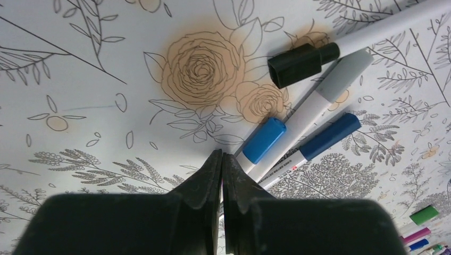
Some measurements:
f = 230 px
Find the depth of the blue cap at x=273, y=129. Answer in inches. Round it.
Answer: 5 inches
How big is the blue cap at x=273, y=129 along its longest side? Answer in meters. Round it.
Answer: 0.03 meters
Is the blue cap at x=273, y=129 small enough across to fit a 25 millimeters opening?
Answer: Yes
